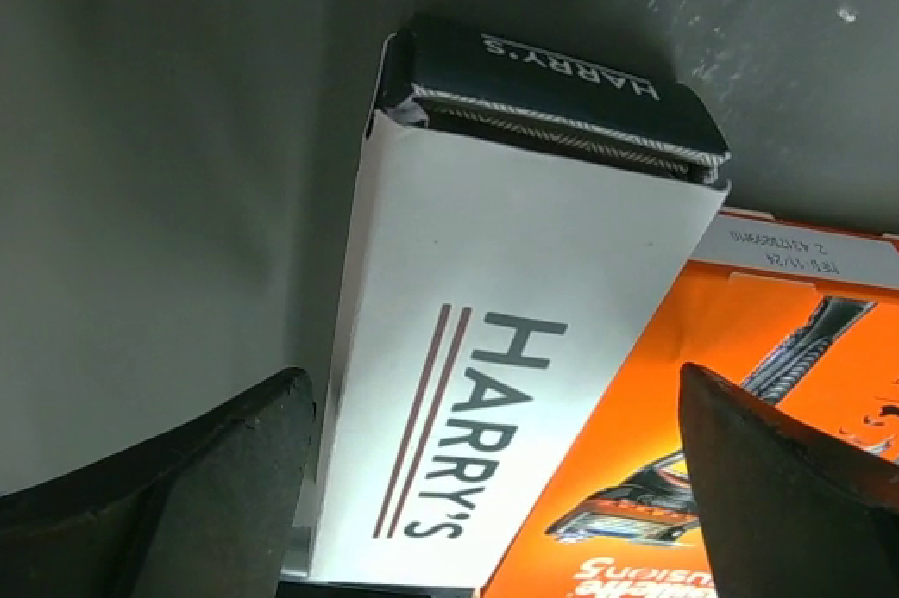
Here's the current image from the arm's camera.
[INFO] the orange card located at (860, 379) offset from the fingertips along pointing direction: 1.0 cm.
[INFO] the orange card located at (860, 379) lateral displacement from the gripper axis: Right 9.1 cm.
